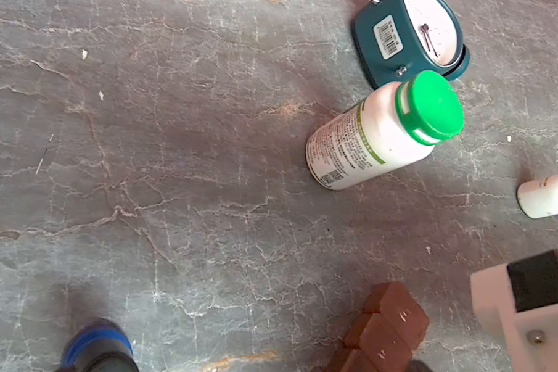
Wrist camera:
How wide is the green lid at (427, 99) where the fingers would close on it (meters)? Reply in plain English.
The physical width of the green lid at (427, 99) comes out to 0.038 m.
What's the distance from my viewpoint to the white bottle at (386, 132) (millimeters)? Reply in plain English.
Measured from the camera, the white bottle at (386, 132) is 256 mm away.
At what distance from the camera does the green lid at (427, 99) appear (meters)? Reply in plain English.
From where the picture was taken, the green lid at (427, 99) is about 0.243 m away.
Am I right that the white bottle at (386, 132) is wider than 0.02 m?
Yes.
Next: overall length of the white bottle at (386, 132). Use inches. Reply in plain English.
The object referred to as the white bottle at (386, 132) is roughly 4.3 in long.
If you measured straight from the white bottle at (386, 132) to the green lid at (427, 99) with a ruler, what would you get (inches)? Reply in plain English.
Going straight from the white bottle at (386, 132) to the green lid at (427, 99) covers 1.2 in.
